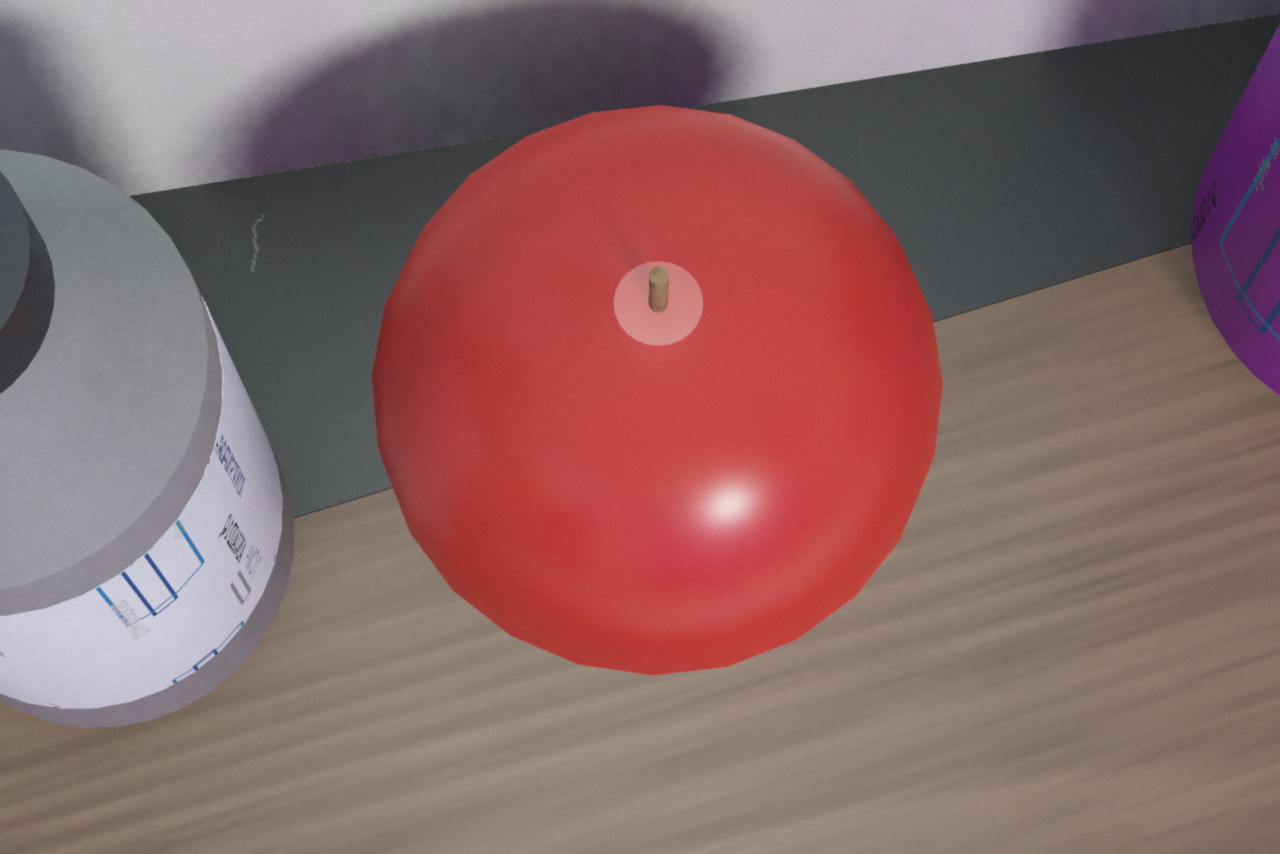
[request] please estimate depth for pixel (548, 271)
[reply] Looks like 13.6 inches.
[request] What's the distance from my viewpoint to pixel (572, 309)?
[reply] Roughly 13.5 inches from the viewpoint.
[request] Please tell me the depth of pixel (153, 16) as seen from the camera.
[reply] Approximately 14.5 inches.
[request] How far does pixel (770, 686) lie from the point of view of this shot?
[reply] Roughly 15.9 inches from the viewpoint.
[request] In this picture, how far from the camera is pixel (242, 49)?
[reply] 15.1 inches, roughly.
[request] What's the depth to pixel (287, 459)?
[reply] 16.3 inches, roughly.
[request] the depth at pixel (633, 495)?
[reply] 13.4 inches.
